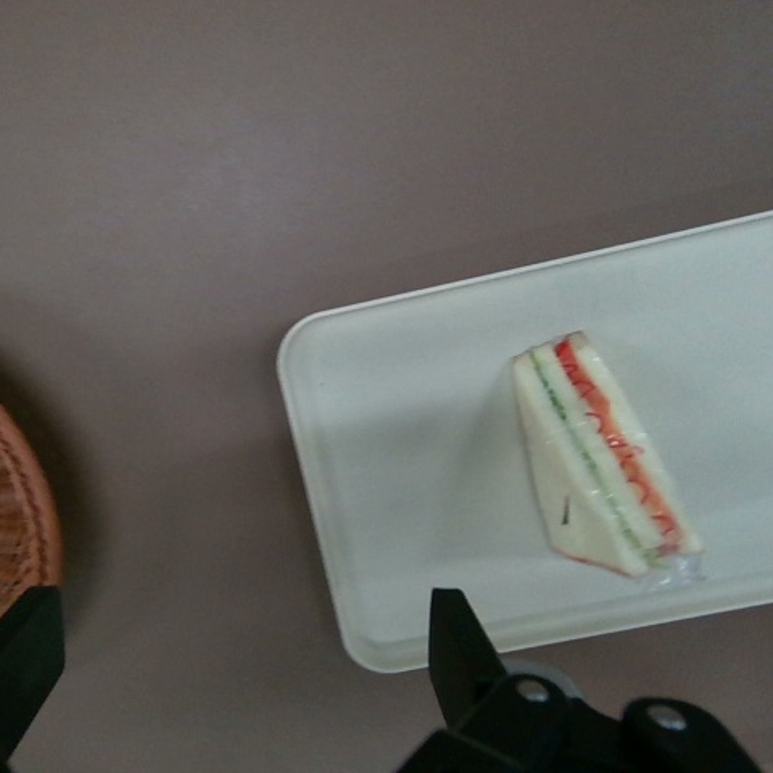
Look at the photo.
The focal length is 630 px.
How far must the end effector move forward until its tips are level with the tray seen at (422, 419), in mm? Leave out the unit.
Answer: 253
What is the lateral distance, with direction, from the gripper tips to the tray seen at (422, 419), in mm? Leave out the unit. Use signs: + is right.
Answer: 96
